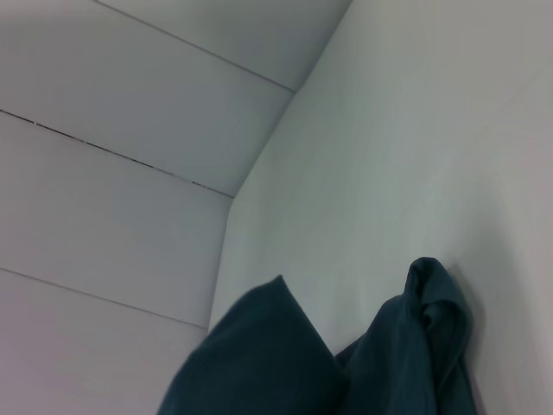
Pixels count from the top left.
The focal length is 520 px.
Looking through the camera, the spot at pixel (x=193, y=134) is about 120.6 centimetres away.
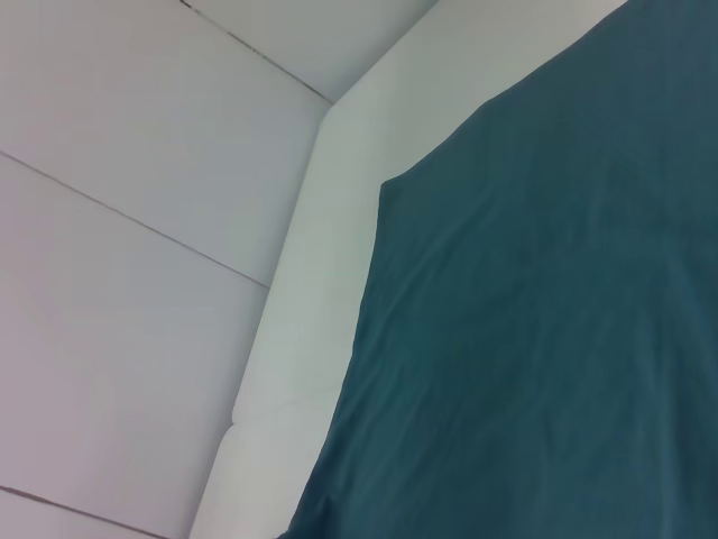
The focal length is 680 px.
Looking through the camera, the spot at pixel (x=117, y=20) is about 102.3 centimetres away.
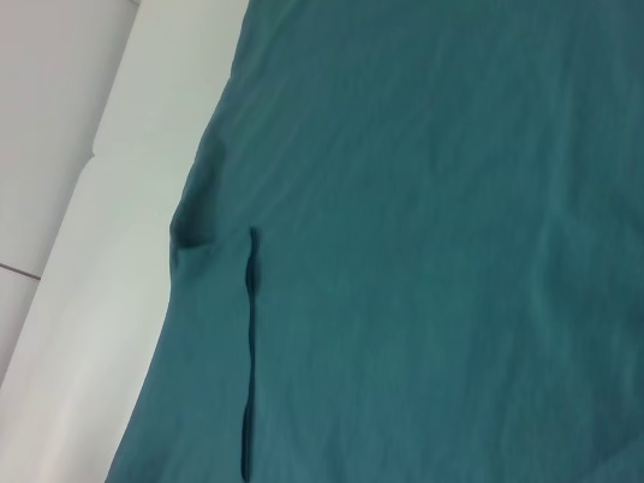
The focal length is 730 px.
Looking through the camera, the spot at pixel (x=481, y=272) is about 36.5 centimetres away.
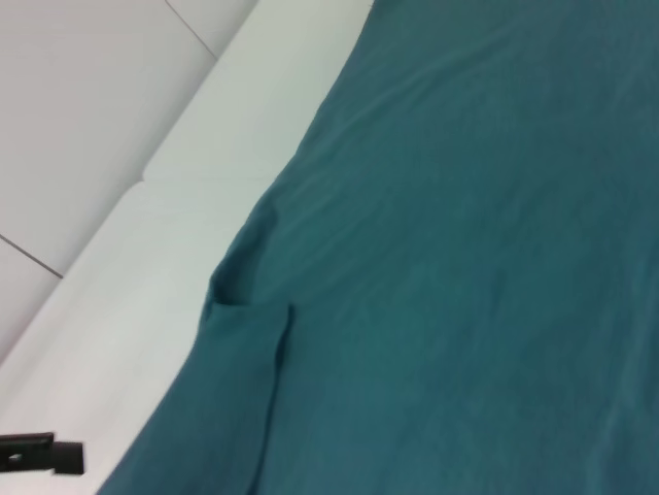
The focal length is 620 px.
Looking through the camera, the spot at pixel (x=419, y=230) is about 44.9 centimetres away.
